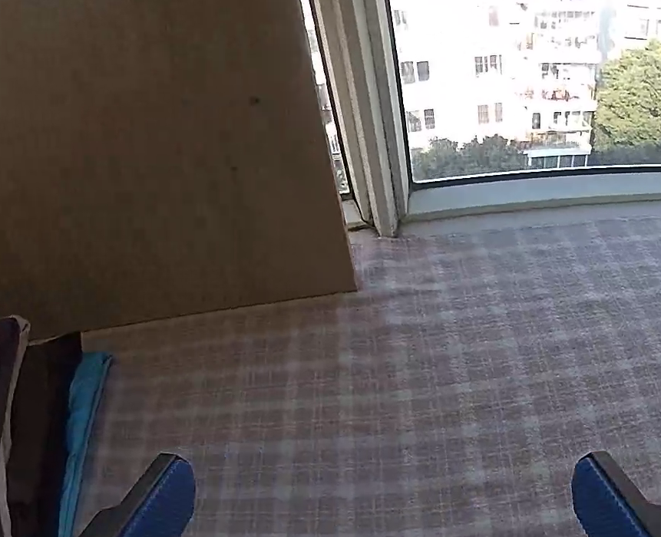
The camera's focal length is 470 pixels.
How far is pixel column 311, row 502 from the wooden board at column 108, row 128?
0.358 m
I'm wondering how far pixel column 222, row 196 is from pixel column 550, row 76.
0.360 m
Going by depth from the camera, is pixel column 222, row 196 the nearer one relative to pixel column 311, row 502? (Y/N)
N
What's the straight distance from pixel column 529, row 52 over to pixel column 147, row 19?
0.366 m
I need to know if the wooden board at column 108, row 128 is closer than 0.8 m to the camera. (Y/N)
Y
